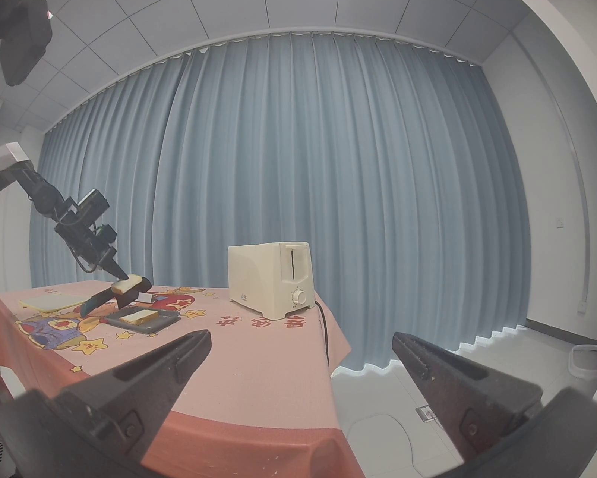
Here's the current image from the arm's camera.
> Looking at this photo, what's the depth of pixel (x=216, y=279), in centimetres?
roughly 122.1 centimetres
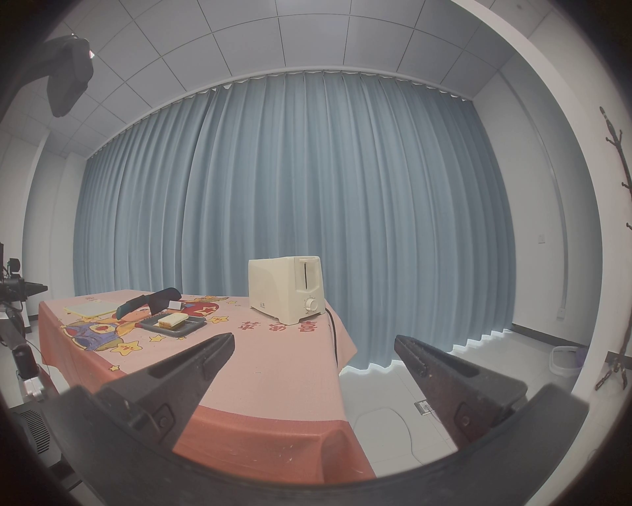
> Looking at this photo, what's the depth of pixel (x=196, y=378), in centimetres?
roughly 5.9 centimetres
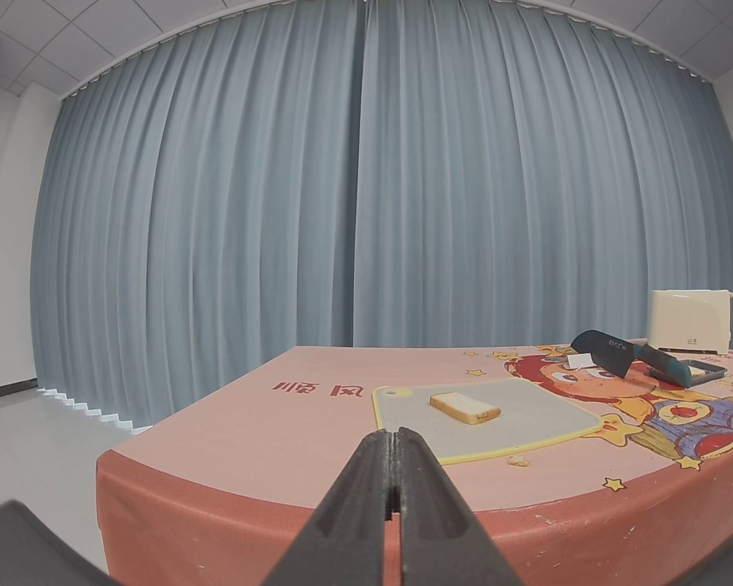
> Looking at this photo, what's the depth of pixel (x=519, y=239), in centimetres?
roughly 115.9 centimetres
